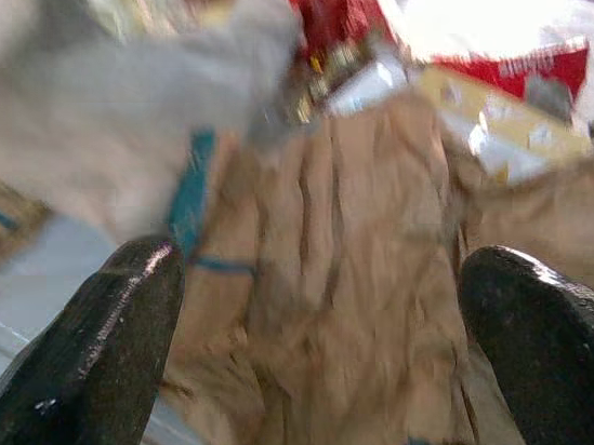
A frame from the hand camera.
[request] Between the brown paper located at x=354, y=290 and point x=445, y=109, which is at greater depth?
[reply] Point x=445, y=109
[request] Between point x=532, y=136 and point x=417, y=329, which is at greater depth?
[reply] Point x=532, y=136
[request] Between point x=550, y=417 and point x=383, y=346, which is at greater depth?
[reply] Point x=383, y=346
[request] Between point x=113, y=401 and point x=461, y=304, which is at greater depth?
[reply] Point x=461, y=304
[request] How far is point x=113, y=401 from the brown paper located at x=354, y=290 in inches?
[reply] 2.7 inches
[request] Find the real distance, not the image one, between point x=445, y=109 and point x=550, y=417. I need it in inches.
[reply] 5.6 inches
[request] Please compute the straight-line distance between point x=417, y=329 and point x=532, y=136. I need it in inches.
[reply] 4.2 inches
